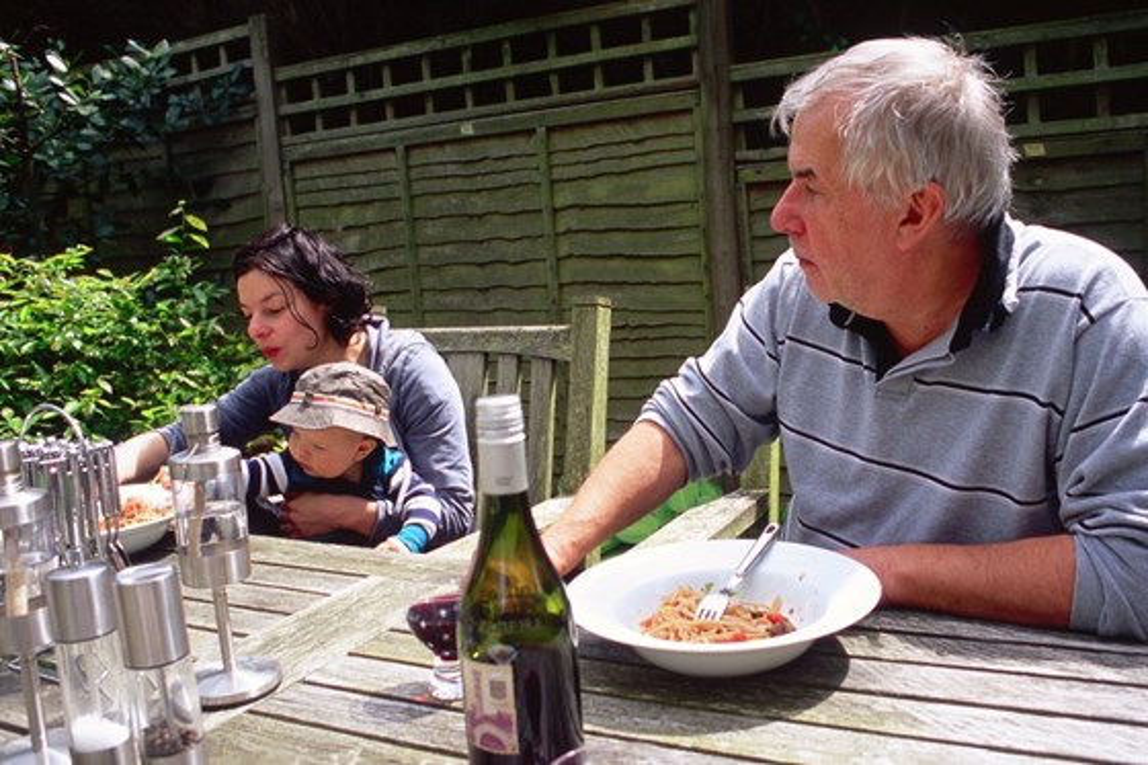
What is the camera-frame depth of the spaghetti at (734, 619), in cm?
120.4
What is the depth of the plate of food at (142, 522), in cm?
182.7
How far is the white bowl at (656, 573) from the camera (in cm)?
127.7
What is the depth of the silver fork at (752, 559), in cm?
129.8
